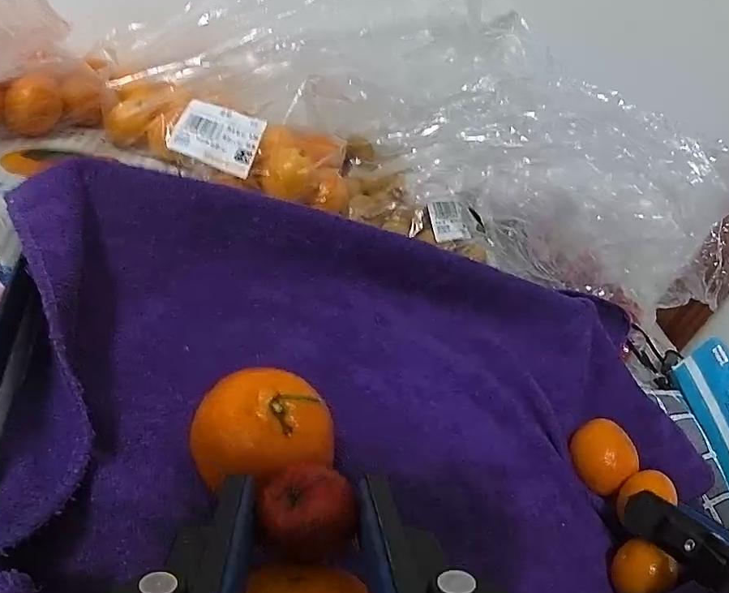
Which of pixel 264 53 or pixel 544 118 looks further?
pixel 544 118

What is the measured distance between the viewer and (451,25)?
320mm

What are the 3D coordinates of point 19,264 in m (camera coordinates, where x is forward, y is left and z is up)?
(0.126, 0.105, 0.013)

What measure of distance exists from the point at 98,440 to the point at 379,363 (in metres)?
0.13

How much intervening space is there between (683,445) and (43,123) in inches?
17.04

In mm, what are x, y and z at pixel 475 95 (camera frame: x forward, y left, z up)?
(331, -82, 145)

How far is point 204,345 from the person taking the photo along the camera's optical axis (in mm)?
181

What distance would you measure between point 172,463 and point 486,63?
1.120ft

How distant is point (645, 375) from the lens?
15.18 inches

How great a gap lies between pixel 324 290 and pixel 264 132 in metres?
0.11

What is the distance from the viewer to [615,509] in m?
0.21

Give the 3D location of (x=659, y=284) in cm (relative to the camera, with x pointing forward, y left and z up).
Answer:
(46.9, -31.8, 2.3)

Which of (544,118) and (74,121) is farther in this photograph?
(544,118)

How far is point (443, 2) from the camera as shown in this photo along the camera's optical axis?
290 mm

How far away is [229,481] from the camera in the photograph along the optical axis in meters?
0.10

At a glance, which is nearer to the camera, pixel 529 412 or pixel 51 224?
pixel 51 224

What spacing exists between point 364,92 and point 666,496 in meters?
0.30

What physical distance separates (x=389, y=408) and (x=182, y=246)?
112 millimetres

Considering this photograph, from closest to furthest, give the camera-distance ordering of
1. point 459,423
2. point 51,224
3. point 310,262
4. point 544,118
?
point 51,224
point 459,423
point 310,262
point 544,118

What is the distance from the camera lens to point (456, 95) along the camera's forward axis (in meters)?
0.33

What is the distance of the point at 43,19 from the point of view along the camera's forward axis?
0.20 m

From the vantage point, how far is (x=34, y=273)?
12.4 centimetres

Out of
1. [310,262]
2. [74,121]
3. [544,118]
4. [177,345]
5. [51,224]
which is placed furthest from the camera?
[544,118]
